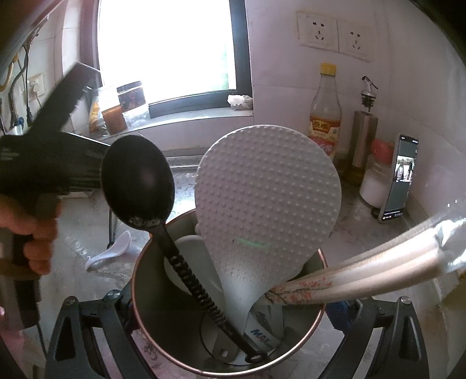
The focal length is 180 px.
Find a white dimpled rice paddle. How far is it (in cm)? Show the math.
Position in the image: (268, 189)
Endpoints: (197, 168), (306, 262)
Size in pixels = sqrt((306 - 197)**2 + (262 - 168)**2) = 144 px
Actual size ~ 6.8 cm
Depth = focal length * actual size / size in pixels = 180 * 6.8 / 144 = 8.5 cm
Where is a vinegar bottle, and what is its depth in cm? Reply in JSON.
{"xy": [325, 117], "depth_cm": 27.8}
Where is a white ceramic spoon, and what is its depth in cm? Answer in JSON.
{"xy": [110, 254], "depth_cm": 24.1}
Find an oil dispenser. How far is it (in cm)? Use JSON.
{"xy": [364, 131], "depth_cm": 28.3}
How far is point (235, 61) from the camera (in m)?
0.360
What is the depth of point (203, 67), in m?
0.425
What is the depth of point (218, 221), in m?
0.087
